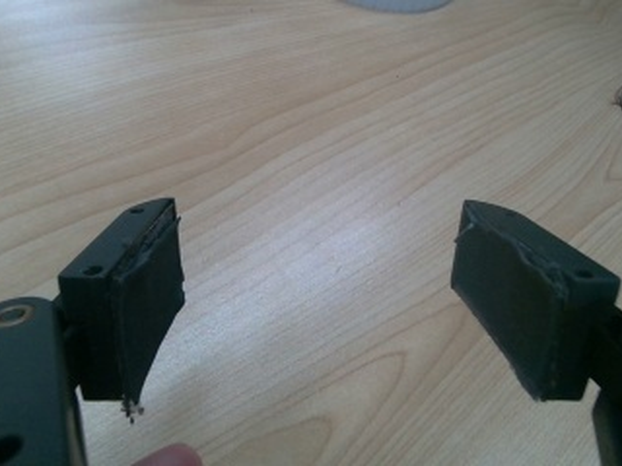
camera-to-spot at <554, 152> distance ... 0.254 meters.
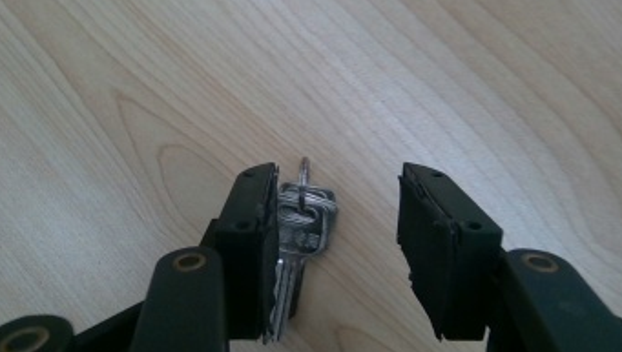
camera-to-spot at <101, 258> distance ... 0.157 meters.
